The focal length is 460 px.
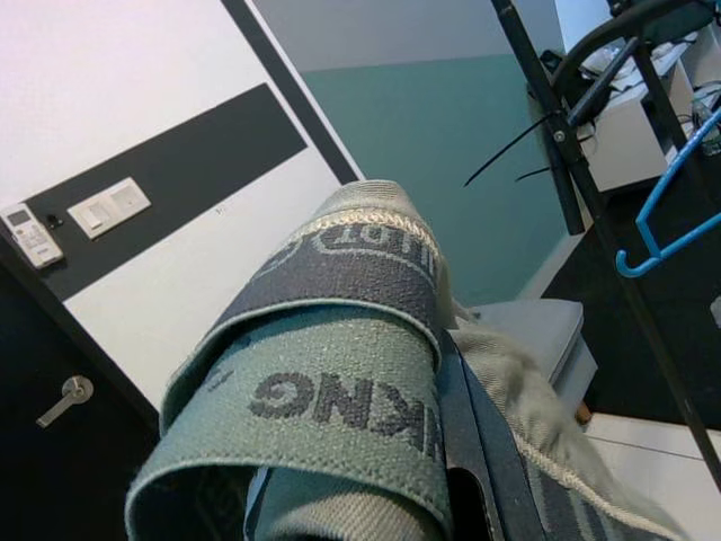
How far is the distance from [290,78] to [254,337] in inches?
48.94

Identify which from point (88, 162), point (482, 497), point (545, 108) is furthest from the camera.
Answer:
point (88, 162)

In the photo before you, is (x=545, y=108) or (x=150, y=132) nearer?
(x=545, y=108)

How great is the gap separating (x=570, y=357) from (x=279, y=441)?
40.93 inches

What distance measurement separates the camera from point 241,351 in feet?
0.227

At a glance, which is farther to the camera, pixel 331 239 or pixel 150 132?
pixel 150 132

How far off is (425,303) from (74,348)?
1.100m

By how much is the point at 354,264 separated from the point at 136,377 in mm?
1023

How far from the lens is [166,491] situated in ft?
0.218

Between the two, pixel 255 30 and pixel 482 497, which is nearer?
pixel 482 497

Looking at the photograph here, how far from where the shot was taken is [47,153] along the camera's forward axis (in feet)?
3.022

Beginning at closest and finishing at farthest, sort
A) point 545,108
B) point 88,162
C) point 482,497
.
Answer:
1. point 482,497
2. point 545,108
3. point 88,162

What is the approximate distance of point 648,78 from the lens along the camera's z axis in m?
0.742

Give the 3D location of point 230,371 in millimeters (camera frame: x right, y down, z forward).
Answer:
(-19, 16, 67)

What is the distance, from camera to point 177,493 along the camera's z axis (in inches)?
2.67

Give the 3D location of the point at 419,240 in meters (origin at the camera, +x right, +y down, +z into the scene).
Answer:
(0.012, -0.005, 0.094)

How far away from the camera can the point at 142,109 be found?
3.333ft

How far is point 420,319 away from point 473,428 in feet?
0.062

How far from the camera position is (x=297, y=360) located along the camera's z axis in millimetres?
65

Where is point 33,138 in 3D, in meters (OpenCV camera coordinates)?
(-0.660, -0.253, 0.912)

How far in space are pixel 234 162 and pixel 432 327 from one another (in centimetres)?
111.1

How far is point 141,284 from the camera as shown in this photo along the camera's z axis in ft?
3.216

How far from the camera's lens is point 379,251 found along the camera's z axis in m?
0.080
